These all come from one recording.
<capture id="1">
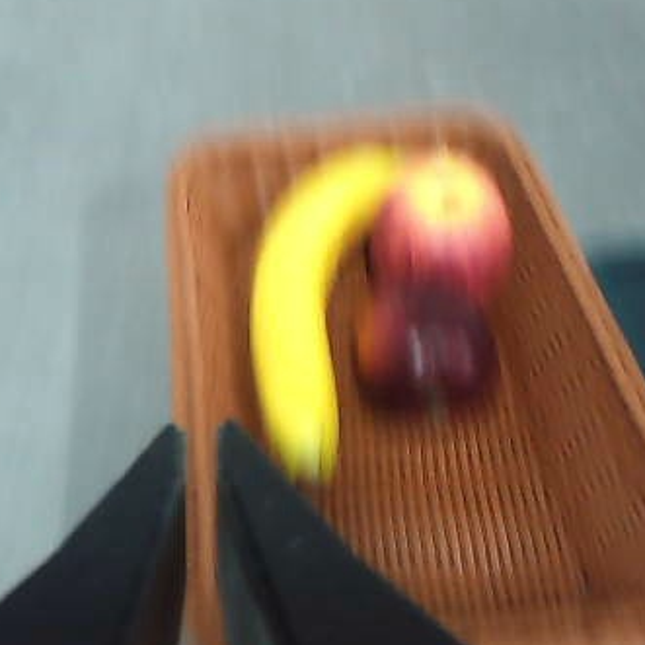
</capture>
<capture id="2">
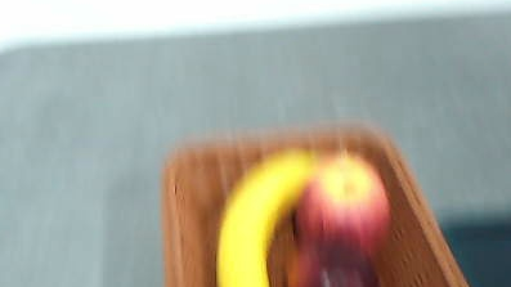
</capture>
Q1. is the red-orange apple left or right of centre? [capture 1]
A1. right

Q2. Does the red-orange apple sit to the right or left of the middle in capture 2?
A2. right

